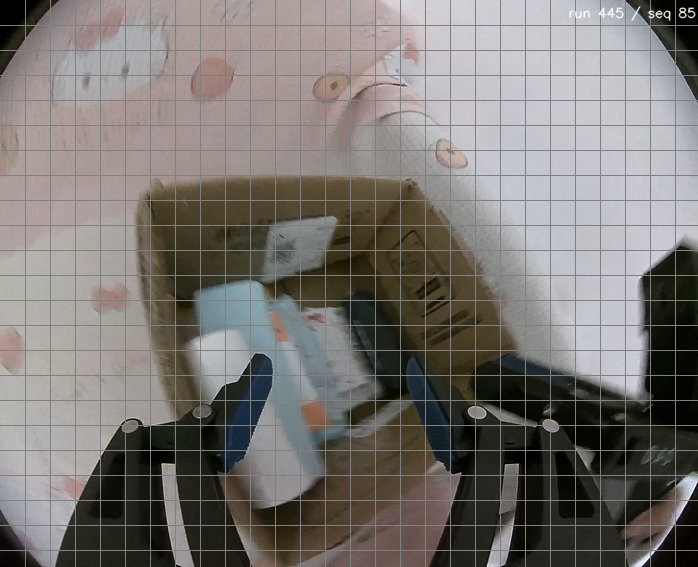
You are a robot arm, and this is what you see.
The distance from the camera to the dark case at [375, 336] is 14 inches.
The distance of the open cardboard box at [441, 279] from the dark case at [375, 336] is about 5 inches.
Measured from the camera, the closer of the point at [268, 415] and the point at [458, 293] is the point at [268, 415].
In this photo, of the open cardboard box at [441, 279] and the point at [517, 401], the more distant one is the open cardboard box at [441, 279].
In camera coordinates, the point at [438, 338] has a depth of 12 inches.
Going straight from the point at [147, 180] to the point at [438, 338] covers 19 inches.
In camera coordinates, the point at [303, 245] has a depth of 12 inches.
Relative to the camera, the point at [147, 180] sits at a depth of 12 inches.
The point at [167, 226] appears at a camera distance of 7 inches.
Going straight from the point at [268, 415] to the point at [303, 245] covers 7 inches.
